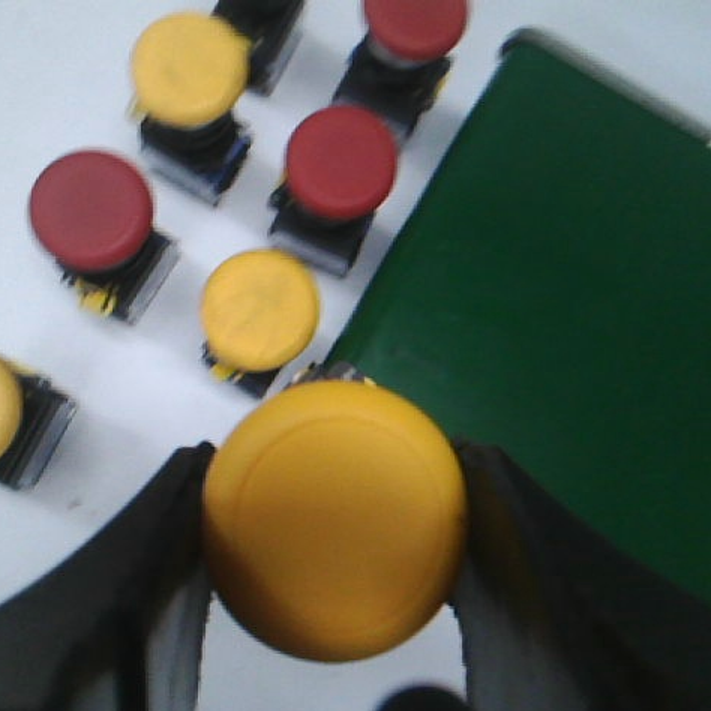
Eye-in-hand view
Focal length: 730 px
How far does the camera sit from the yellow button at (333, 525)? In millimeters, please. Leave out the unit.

103

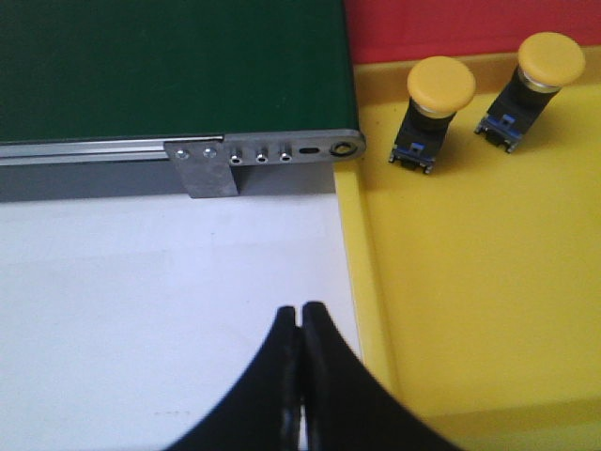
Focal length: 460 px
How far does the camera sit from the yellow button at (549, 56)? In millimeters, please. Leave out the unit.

268

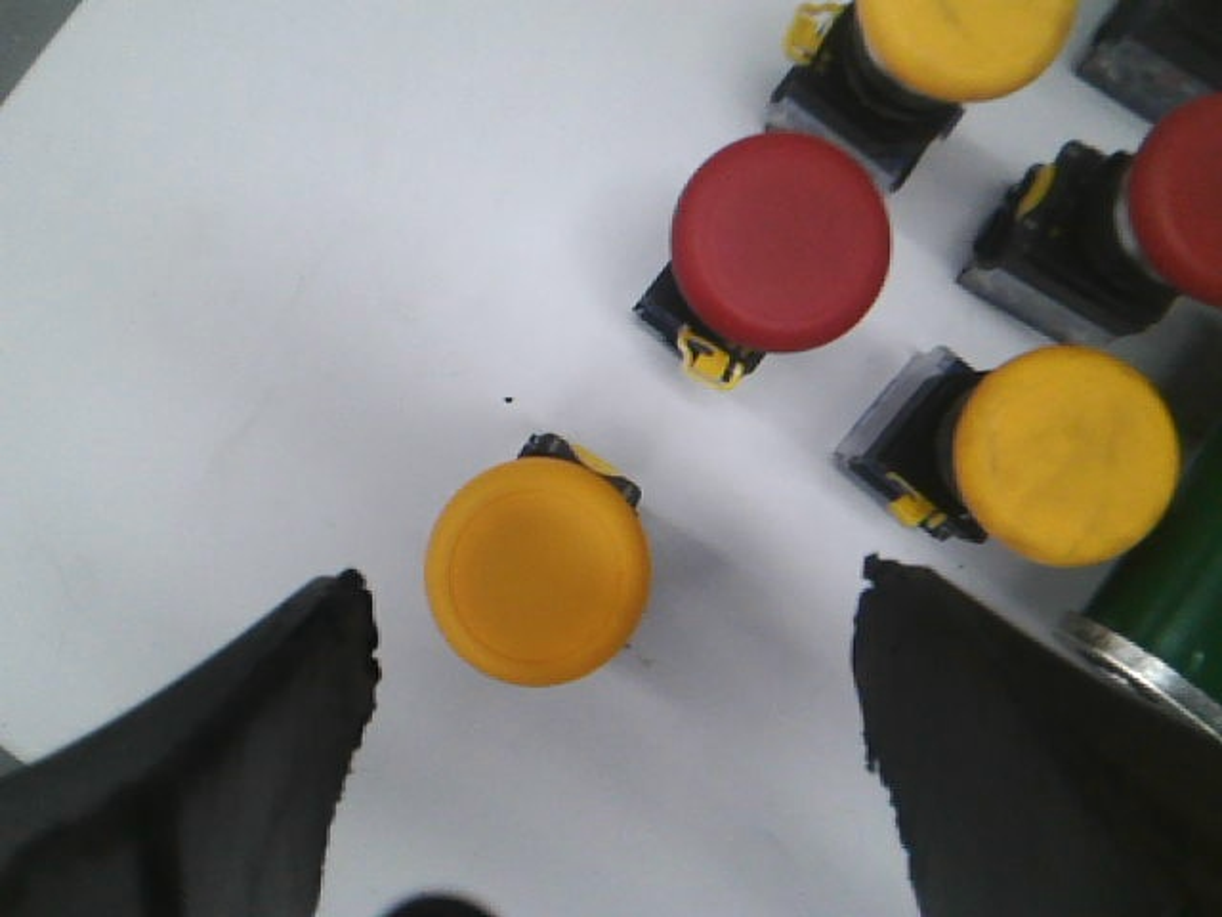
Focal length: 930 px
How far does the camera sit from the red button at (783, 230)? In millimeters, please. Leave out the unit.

160

